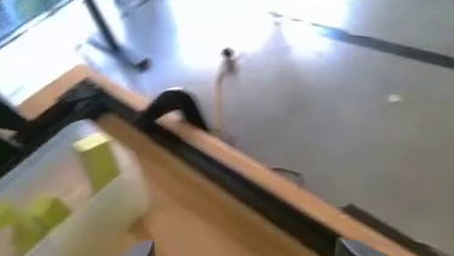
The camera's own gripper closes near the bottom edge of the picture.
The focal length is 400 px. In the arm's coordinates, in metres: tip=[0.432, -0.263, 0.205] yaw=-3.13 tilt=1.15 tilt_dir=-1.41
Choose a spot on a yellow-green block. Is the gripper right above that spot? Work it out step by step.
Yellow-green block: at (94, 148)
Going straight down, the gripper lands: below the picture
Error right in the picture ~ -0.176 m
Error up in the picture ~ 0.241 m
Picture right, in the arm's axes = (cos(yaw), sin(yaw)) = (cos(-3.13), sin(-3.13)) = (-1.000, -0.012)
Picture up, in the arm's axes = (-sin(yaw), cos(yaw)) = (0.012, -1.000)
Move = error right * picture right + error up * picture up = -0.176 * (-1.000, -0.012) + 0.241 * (0.012, -1.000) = (0.179, -0.239) m
New position = tip + move = (0.432, -0.263) + (0.179, -0.239) = (0.611, -0.502) m
Distance to move = sqrt(0.179**2 + (-0.239)**2) = 0.299 m
Lined up (within 0.02 m)? 0.299 >= 0.02, so no
